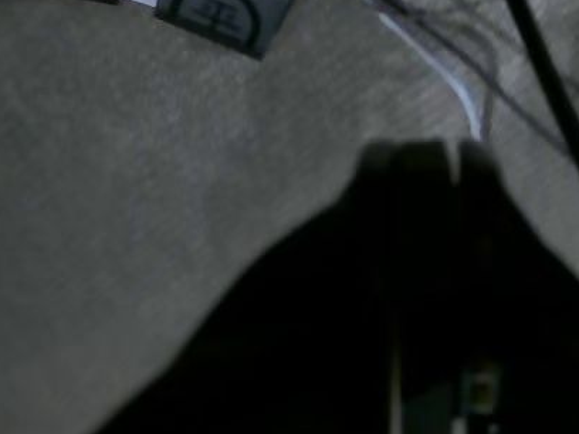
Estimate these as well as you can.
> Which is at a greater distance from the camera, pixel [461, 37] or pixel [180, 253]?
pixel [180, 253]
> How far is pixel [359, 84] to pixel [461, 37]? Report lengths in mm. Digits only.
94
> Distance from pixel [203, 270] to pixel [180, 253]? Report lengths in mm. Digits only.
28
